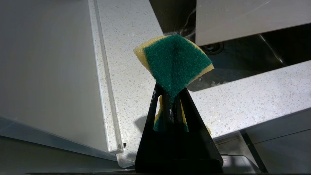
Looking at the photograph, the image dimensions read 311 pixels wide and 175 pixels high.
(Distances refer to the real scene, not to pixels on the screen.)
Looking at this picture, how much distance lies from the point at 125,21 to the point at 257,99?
0.376m

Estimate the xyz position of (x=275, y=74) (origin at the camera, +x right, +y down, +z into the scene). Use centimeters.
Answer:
(25.8, -3.3, 33.7)

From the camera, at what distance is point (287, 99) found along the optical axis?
311mm

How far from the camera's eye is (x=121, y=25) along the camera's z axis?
431 mm

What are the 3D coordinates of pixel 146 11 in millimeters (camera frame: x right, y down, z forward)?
(-27, -229, 461)

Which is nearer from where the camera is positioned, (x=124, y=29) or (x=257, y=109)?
(x=257, y=109)

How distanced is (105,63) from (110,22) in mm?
145

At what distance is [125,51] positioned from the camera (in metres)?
0.386

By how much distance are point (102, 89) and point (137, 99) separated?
0.077m

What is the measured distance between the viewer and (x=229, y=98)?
316mm

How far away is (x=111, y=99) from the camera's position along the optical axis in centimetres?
32.6

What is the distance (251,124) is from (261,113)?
0.102ft

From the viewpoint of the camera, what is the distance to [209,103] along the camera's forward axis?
0.313 m

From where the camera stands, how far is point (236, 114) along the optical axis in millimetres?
301

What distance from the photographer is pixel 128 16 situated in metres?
0.450
